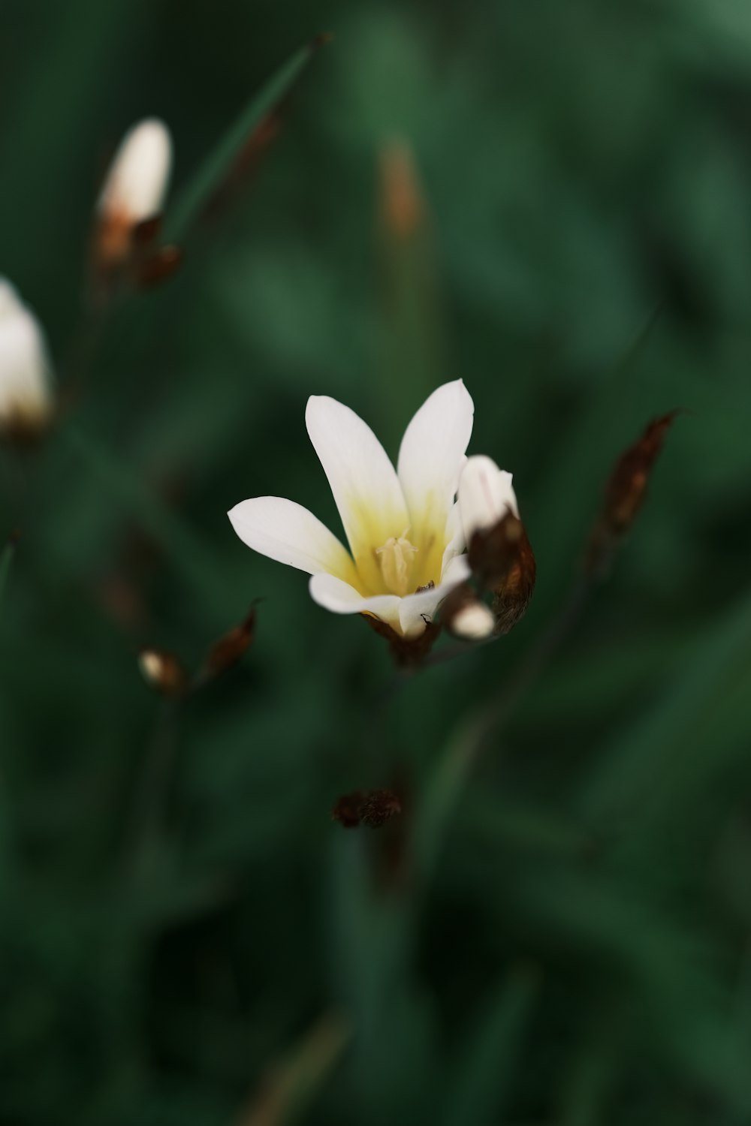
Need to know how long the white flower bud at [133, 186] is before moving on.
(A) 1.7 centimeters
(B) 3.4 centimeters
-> (A) 1.7 centimeters
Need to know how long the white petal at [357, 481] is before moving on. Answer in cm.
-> 1.9 centimeters.
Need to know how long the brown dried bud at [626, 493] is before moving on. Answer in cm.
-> 1.8 centimeters.
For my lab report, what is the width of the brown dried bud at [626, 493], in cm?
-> 0.4 centimeters.
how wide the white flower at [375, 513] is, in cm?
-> 2.4 centimeters.
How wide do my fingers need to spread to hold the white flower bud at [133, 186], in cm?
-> 0.7 centimeters.
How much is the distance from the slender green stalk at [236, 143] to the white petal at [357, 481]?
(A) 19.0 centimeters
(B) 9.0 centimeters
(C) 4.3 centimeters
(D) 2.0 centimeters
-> (C) 4.3 centimeters
